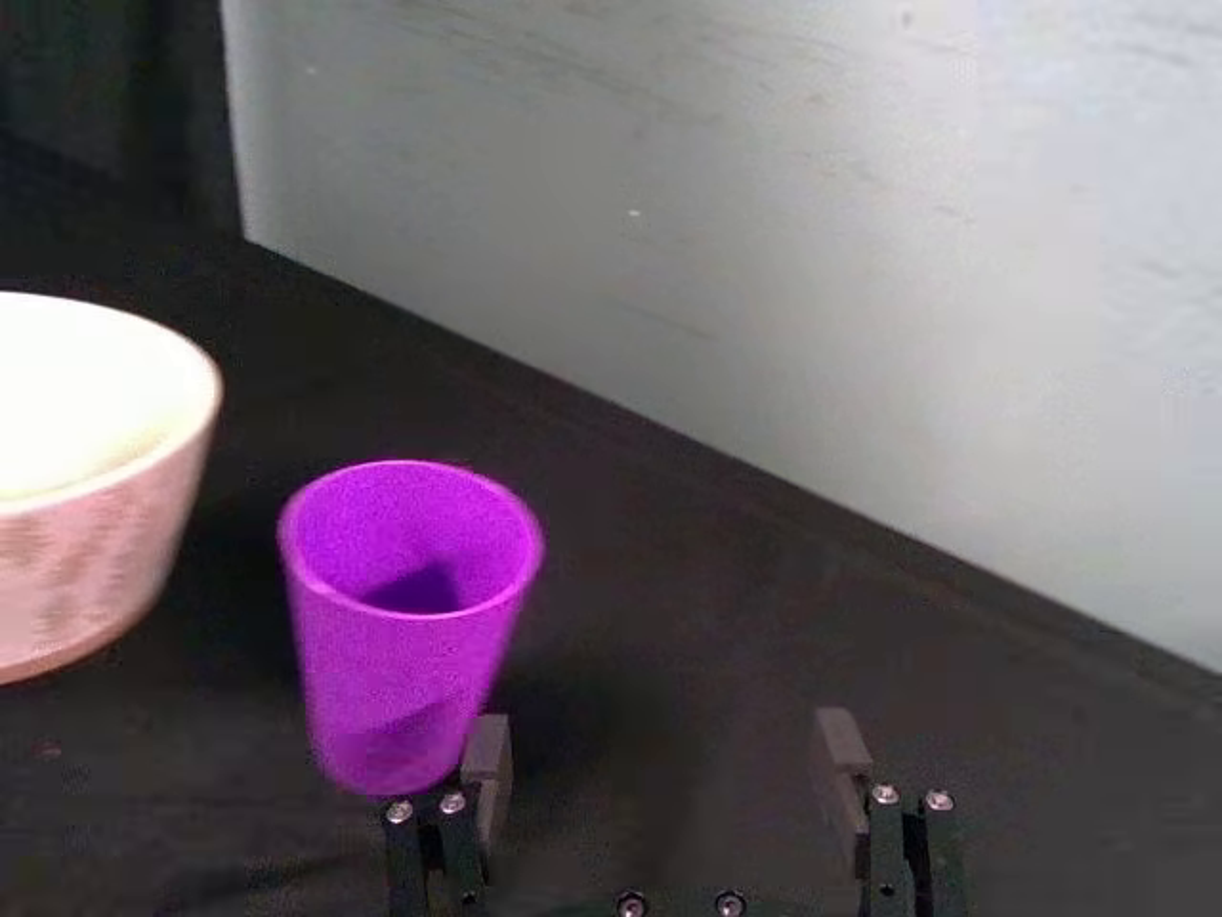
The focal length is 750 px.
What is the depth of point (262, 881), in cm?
20.6
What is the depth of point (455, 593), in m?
0.235
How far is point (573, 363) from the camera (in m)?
0.823
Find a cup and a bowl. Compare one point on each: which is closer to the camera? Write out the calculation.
Cup: at (413, 558), depth ≈ 23.3 cm
Bowl: at (107, 396), depth ≈ 27.1 cm
Comparison: 23.3 < 27.1
Closer to the camera: cup
